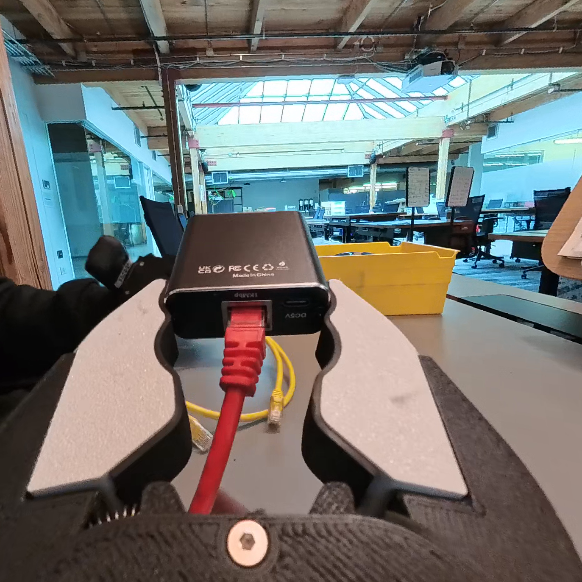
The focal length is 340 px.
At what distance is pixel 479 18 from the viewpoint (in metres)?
5.146

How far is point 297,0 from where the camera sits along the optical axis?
4429 mm

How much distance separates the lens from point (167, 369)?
81mm

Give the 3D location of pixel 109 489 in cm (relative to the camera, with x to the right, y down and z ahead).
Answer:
(-3.3, 3.6, 5.7)

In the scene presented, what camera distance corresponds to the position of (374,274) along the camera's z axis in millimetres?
551

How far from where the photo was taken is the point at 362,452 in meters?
0.068

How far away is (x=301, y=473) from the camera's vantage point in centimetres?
22.3

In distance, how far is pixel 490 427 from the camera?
7.6cm

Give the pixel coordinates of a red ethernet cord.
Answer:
(239, 360)

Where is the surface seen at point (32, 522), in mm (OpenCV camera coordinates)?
(-42, 38, 49)

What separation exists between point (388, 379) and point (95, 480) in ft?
0.219

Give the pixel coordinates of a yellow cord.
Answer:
(280, 382)

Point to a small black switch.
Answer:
(243,246)

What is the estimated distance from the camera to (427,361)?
0.093 m

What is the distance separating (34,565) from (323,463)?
53 millimetres

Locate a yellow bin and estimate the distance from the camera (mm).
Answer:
(386, 277), 554 mm

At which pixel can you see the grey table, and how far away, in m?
(501, 405), 0.315 m

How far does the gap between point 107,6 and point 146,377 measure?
562.6 centimetres
